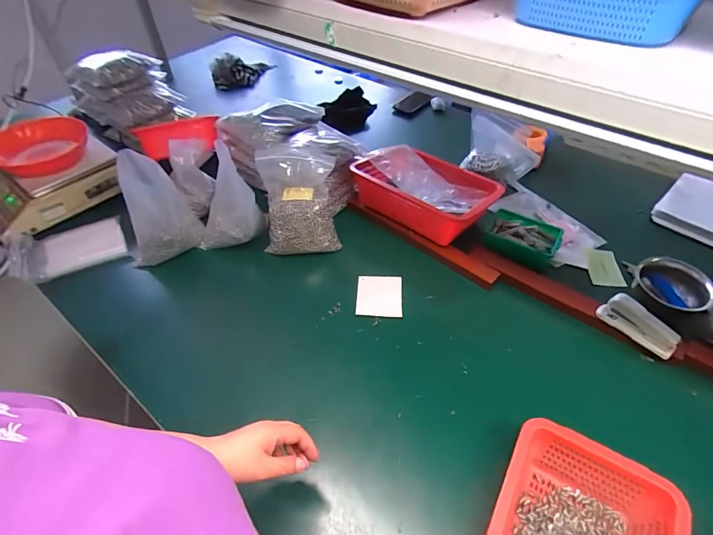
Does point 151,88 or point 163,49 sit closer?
point 151,88

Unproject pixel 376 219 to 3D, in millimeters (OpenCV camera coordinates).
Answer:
(52, -121, 1008)

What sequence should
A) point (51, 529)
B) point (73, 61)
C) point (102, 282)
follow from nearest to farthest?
point (51, 529) < point (102, 282) < point (73, 61)

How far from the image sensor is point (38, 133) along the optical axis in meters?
1.102

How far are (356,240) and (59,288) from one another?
68.3 centimetres

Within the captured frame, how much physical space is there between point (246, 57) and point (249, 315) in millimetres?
1548

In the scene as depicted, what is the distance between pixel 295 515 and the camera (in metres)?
0.560

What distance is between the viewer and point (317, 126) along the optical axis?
1071 millimetres

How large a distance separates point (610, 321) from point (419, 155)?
0.606 m

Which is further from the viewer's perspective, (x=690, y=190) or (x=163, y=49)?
(x=163, y=49)

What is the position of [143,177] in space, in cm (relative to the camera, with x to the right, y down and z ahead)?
(-45.7, -19.3, 85.0)

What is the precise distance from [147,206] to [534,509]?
90.1 cm

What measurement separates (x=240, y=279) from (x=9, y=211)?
642 mm

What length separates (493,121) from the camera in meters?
1.025

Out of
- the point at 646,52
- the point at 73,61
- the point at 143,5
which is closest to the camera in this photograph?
the point at 646,52

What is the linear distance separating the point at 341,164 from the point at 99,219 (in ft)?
2.161

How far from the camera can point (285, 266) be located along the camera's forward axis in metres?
0.954

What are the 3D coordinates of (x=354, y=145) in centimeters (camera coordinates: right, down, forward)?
(-0.4, -32.6, 106.2)

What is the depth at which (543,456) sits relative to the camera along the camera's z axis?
572mm

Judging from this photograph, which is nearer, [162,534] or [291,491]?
[162,534]

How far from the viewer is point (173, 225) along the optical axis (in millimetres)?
898

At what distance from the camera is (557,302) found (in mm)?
790

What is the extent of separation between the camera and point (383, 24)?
0.577 meters
